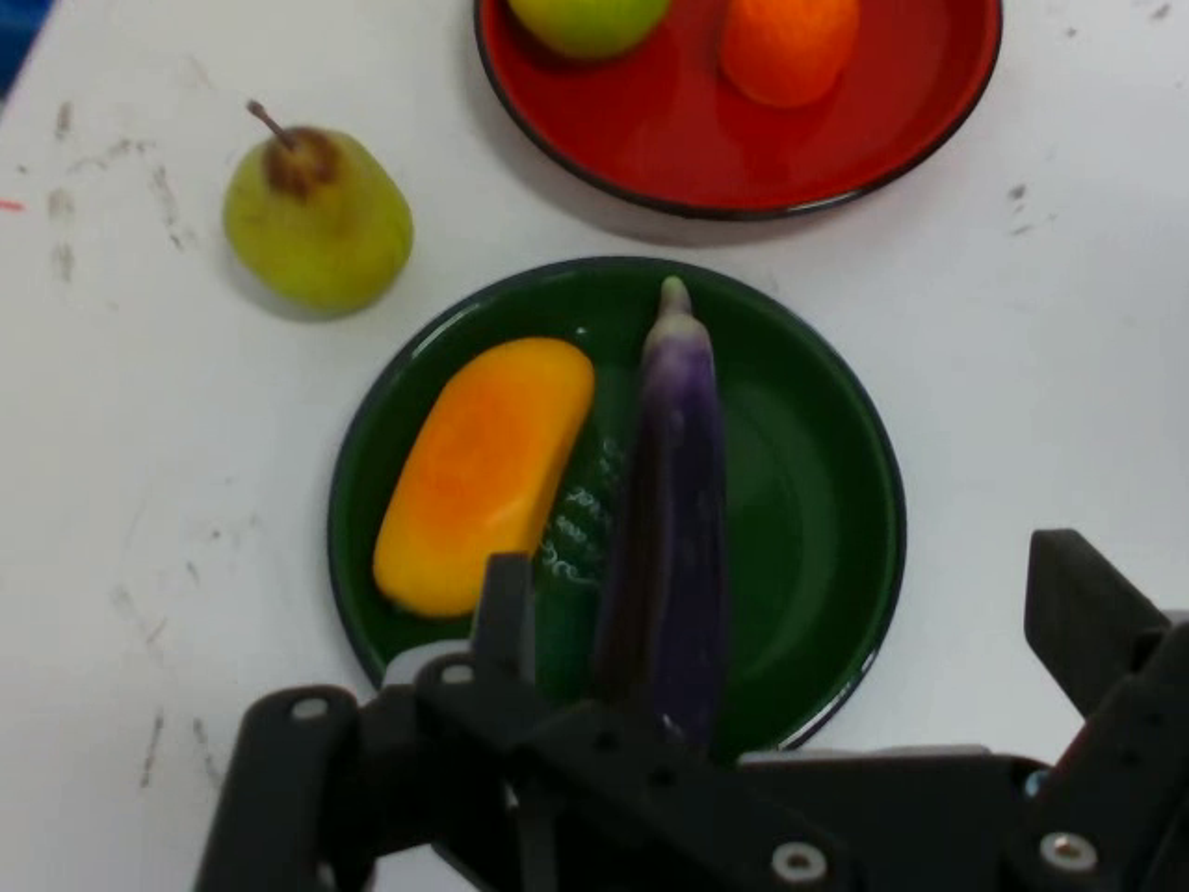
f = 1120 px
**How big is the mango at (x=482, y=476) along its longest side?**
approx. 11.8 cm

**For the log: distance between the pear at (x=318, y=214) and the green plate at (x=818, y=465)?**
approx. 22.3 cm

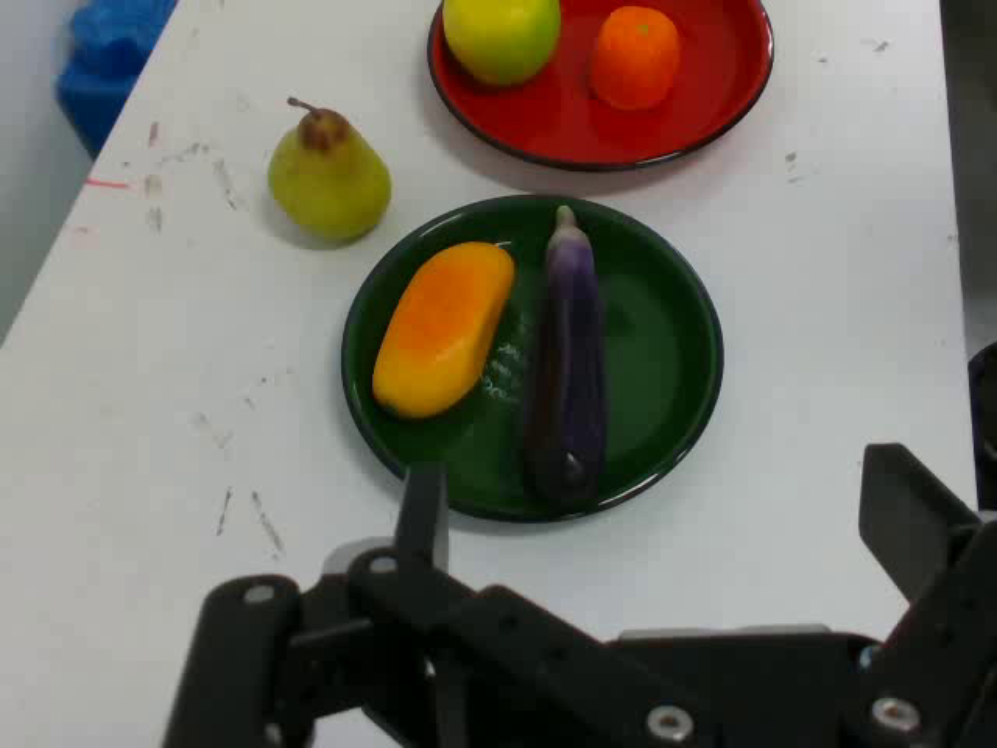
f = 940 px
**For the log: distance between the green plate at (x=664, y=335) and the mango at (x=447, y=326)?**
approx. 13.6 cm

